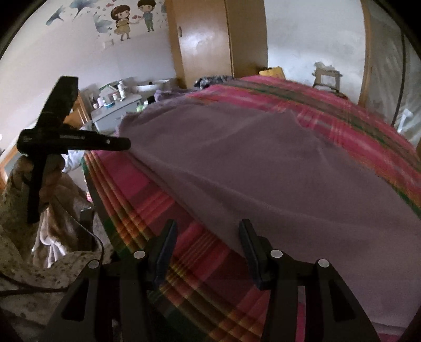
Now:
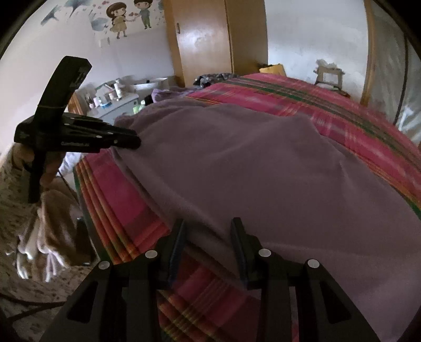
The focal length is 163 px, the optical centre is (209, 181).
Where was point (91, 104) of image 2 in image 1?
[95, 104]
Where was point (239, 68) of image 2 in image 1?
[238, 71]
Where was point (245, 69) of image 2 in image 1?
[244, 71]
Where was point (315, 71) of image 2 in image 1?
[313, 73]
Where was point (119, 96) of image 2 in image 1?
[122, 97]
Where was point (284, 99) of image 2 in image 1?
[275, 98]
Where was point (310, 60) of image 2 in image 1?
[308, 63]
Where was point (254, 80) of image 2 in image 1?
[250, 82]
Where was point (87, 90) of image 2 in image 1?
[91, 91]
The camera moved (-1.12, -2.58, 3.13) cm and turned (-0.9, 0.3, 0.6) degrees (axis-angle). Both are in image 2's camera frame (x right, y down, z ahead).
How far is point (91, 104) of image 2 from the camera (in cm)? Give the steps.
Same point in image 1: (95, 104)
Lens distortion: too large to triangulate
Depth ≈ 100.0 cm
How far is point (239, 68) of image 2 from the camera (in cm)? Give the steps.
Same point in image 1: (238, 71)
Lens distortion: too large to triangulate
Depth ≈ 104.0 cm
